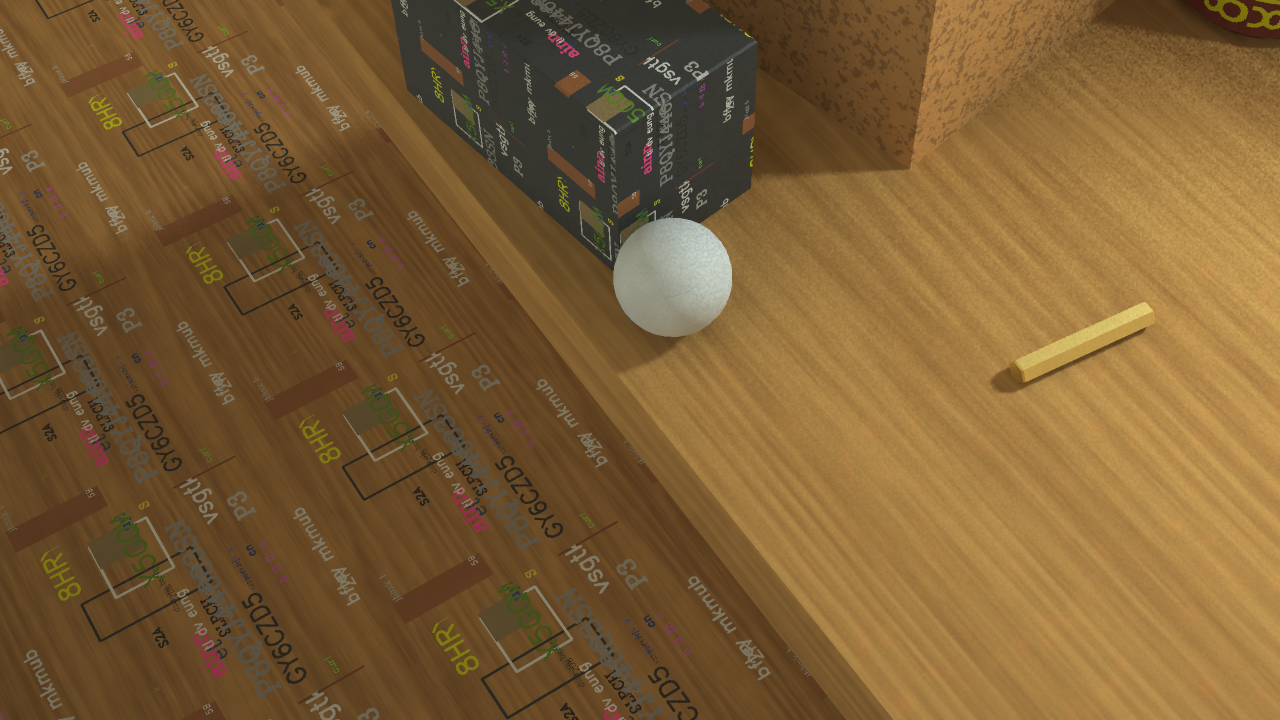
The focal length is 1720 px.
In reality, the ball at 672,277 is 3.9 centimeters wide.
From the driver bit at 1082,342 to the box at 592,103 it is 18.0 centimeters.
From the lens, the ball at 672,277 is about 55.6 centimeters away.
